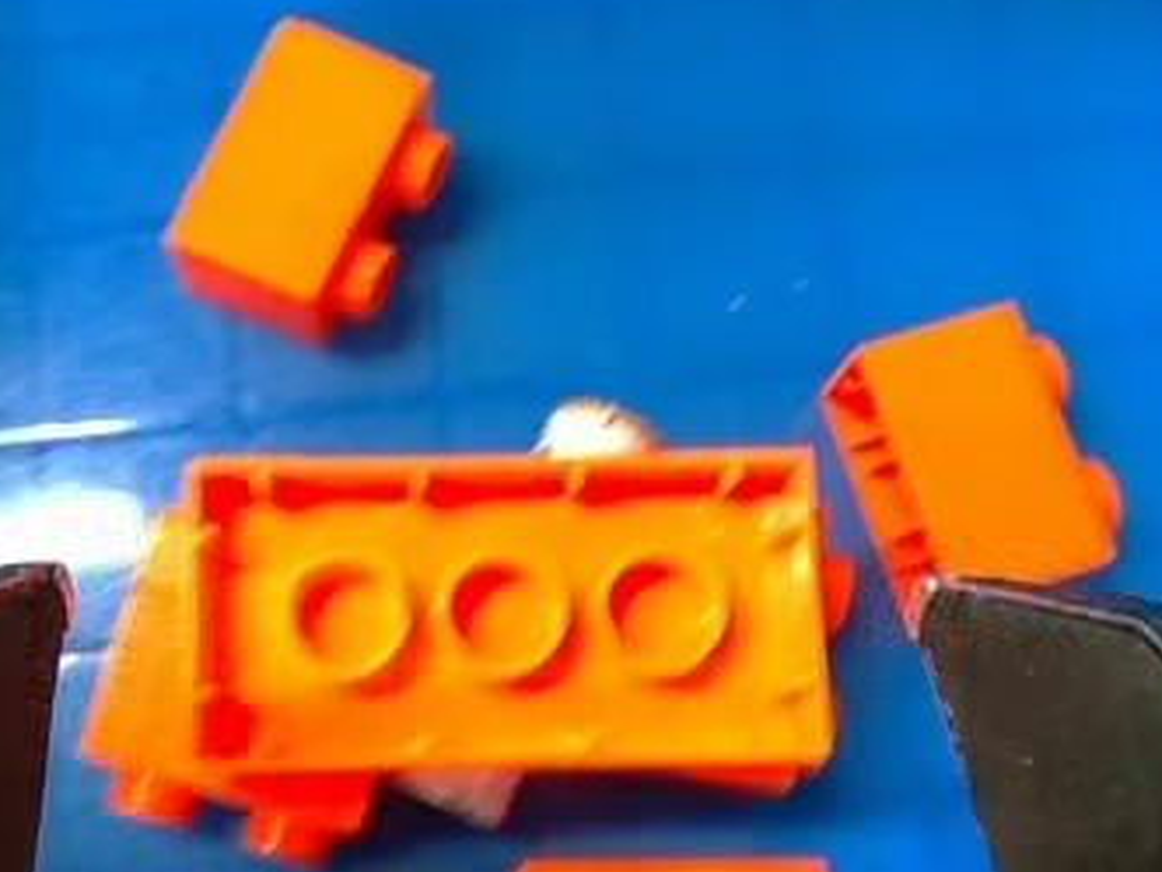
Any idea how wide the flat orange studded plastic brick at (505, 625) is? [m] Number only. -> 0.029
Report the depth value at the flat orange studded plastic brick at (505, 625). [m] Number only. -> 0.132
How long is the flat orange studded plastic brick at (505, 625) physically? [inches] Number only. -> 2.3
